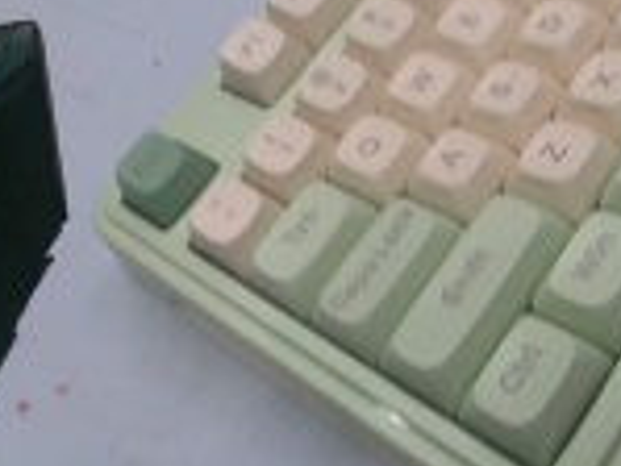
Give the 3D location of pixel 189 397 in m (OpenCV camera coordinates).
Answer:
(-0.028, 0.038, 0.219)

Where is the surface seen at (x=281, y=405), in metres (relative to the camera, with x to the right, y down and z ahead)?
(-0.006, 0.038, 0.206)

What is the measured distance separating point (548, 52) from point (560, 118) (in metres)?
0.016

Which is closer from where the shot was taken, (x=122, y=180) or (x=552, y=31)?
(x=552, y=31)

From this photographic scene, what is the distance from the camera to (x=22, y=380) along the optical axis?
0.250 metres

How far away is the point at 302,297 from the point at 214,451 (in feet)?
0.157

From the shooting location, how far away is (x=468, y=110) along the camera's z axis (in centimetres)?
18.6

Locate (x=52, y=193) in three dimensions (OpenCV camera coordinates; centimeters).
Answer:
(-2.8, -0.5, 10.1)

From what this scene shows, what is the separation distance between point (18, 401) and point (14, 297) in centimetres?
16.3

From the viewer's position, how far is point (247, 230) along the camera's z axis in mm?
192

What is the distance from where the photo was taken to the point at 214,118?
0.224 m

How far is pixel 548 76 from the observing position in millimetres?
182

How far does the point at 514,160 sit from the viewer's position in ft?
0.584

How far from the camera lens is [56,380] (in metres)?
0.244

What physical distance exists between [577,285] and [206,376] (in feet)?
0.327

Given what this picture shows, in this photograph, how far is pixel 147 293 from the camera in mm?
245

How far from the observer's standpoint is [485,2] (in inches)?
7.78

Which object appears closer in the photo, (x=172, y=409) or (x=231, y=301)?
(x=231, y=301)

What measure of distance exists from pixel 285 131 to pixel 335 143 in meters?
0.011
